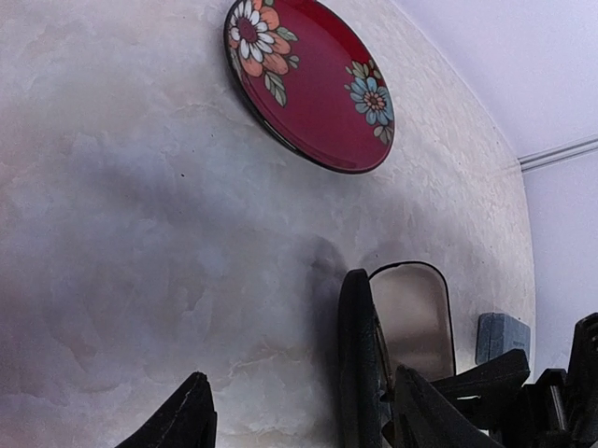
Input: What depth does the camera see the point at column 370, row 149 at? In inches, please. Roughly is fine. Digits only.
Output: 9
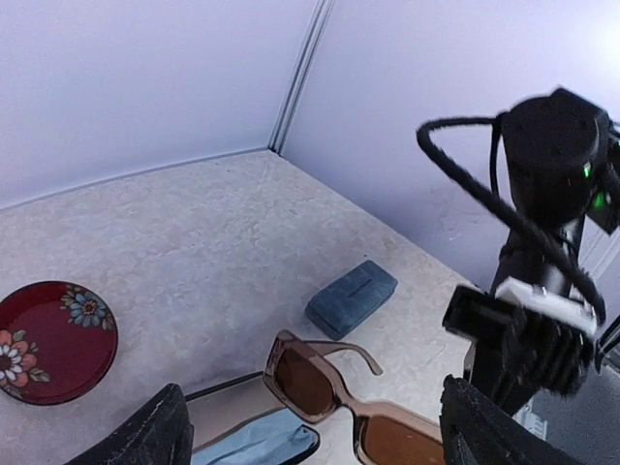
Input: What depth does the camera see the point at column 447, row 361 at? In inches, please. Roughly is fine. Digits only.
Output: 18
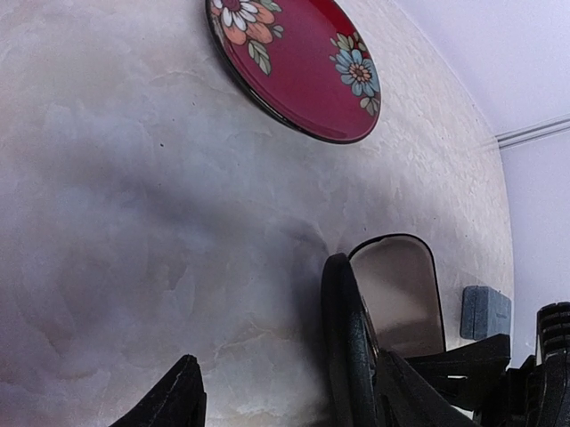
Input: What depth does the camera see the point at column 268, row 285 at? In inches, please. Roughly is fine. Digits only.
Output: 6
